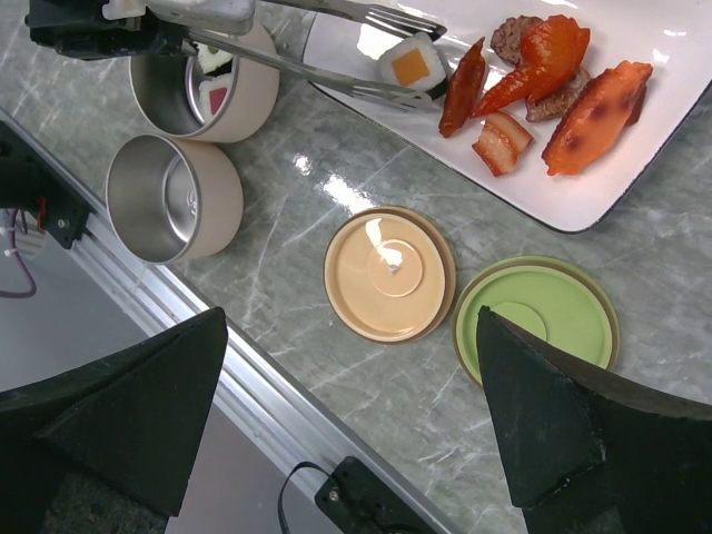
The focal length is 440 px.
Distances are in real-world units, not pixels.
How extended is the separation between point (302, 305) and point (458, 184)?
0.181m

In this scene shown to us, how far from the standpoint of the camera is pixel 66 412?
0.233 feet

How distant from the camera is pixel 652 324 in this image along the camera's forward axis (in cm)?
29.3

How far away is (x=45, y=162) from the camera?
1.758 feet

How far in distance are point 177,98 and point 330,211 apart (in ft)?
0.607

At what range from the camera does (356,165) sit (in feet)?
1.198

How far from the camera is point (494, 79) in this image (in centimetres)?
29.9

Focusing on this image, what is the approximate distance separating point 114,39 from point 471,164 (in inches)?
8.74

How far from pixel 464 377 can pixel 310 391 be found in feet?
0.496

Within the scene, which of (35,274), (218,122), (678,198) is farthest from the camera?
(35,274)

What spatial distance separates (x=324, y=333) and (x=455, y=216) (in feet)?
0.529

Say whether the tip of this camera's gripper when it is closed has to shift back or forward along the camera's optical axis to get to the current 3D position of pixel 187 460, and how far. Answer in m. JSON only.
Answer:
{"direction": "back", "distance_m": 0.032}

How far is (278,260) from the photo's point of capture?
1.356ft

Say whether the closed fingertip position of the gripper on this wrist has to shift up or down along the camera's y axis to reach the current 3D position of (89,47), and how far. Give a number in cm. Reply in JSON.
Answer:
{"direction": "up", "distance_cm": 13.0}

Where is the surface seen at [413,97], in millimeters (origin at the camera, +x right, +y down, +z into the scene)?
(34, -115, 300)

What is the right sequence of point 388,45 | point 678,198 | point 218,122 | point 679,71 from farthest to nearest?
point 218,122, point 388,45, point 678,198, point 679,71

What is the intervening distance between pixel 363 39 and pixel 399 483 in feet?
1.229

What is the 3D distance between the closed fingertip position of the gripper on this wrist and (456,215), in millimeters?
210

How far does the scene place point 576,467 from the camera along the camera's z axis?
0.255 ft

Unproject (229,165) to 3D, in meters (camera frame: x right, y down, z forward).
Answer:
(-0.124, -0.092, 0.403)

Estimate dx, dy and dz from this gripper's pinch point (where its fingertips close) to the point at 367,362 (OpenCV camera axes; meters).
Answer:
(0.008, 0.068, 0.240)

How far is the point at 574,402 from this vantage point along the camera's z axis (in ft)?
0.258

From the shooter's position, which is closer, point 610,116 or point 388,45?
point 610,116

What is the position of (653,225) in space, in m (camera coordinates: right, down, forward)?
(0.190, -0.026, 0.284)

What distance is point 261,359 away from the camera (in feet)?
1.443

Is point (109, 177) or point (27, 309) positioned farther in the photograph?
point (27, 309)

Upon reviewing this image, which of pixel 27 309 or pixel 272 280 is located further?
pixel 27 309
